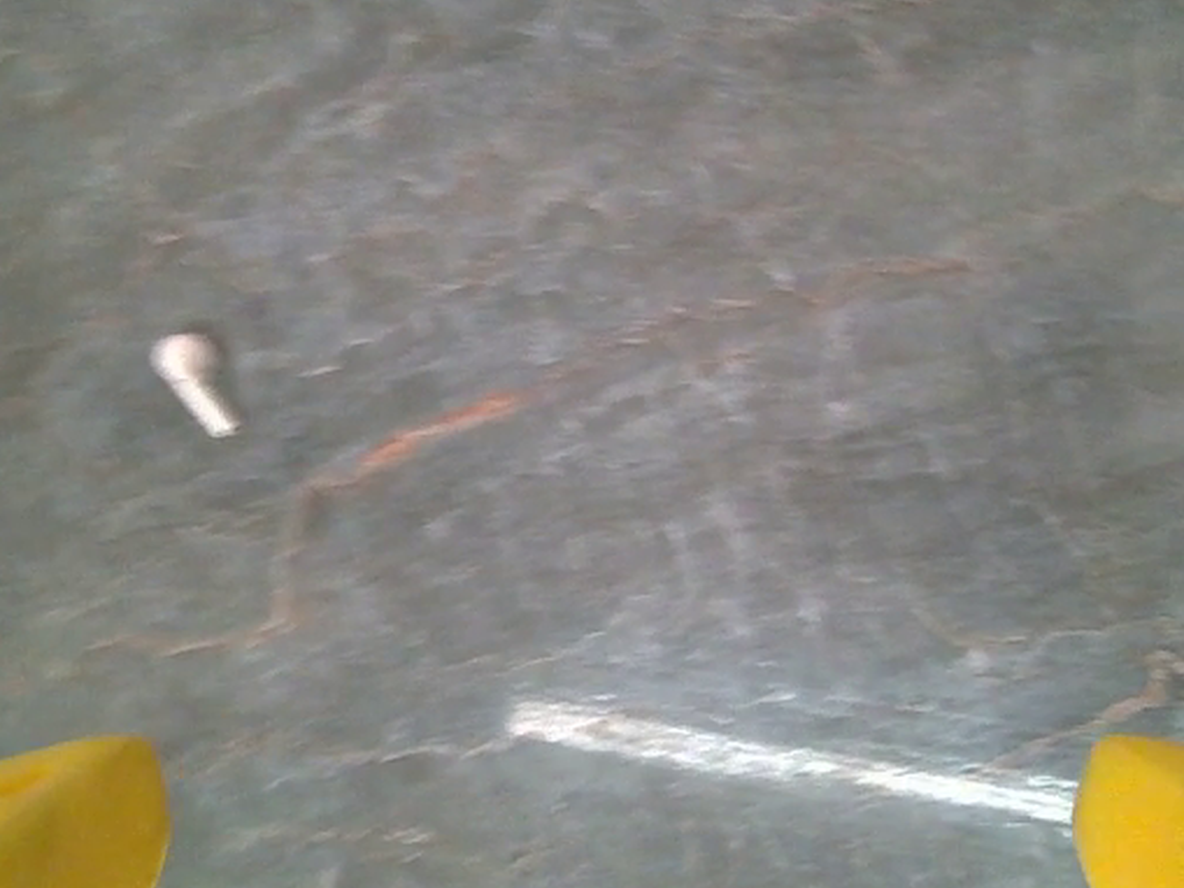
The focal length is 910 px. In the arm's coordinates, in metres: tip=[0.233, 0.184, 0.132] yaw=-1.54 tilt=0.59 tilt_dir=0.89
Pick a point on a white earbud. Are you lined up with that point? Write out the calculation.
White earbud: pixel (191, 380)
Going straight down, the gripper lands at: (860, 557)
Offset right in the picture ≈ -0.191 m
Offset up in the picture ≈ 0.037 m
Picture right, in the arm's axes = (cos(yaw), sin(yaw)) = (cos(-1.54), sin(-1.54)) = (0.031, -1.000)
Picture up, in the arm's axes = (-sin(yaw), cos(yaw)) = (1.000, 0.031)
Move = offset right × picture right + offset up × picture up = -0.191 × (0.031, -1.000) + 0.037 × (1.000, 0.031) = (0.031, 0.192) m
Goal = tip + move = (0.233, 0.184) + (0.031, 0.192) = (0.264, 0.376) m
Distance to move = √(0.031² + 0.192²) = 0.194 m
Lined up (within 0.02 m)? 0.194 ≥ 0.02, so no
